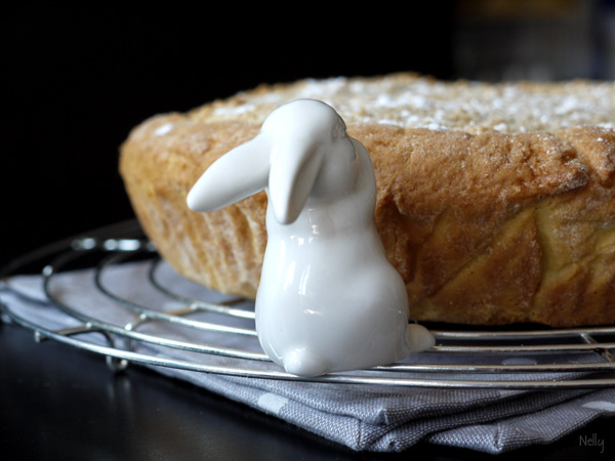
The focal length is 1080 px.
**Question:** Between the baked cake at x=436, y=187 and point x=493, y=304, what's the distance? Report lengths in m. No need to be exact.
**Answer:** 0.05 m

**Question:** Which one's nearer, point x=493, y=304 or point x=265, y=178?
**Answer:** point x=265, y=178

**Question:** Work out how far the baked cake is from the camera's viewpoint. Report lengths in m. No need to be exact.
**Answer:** 0.35 m

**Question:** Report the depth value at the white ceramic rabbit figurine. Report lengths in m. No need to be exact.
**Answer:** 0.31 m

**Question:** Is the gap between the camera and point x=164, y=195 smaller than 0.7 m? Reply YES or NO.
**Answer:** YES

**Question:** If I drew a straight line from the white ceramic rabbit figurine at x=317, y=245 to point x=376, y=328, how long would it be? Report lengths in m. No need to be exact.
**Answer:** 0.03 m

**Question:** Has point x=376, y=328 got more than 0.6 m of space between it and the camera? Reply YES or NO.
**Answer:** NO

